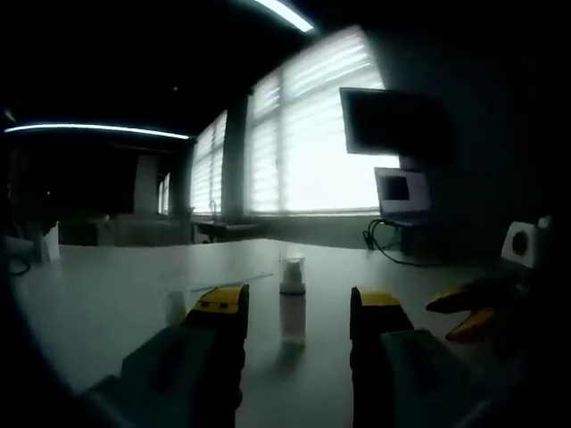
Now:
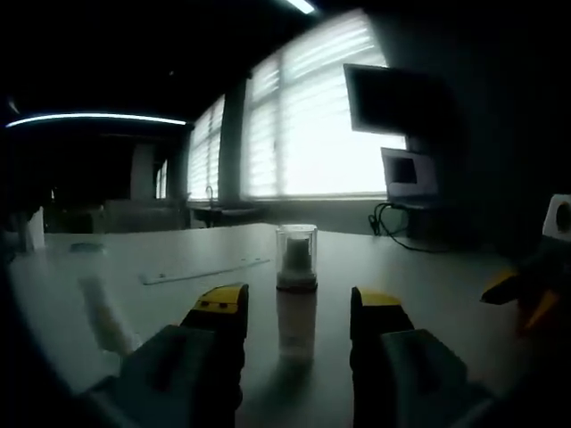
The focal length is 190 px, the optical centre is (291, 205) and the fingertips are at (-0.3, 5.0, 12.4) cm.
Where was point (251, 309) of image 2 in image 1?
[251, 311]
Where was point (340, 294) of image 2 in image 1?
[331, 301]
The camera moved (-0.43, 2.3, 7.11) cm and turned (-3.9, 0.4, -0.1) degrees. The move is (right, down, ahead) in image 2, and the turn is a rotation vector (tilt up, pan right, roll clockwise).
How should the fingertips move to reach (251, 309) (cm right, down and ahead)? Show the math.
Match in image 1: (251, 311)
Lens distortion: too large to triangulate
Depth by eye ≈ 21.8 cm
Right of the camera ≈ -5.2 cm
Down from the camera ≈ 13.7 cm
Offset = (right, down, depth) - fingertips = (-5.2, 13.7, 21.8) - (-0.3, 5.0, 12.4) = (-4.9, 8.7, 9.4) cm
Would the fingertips close on that exact spot? no
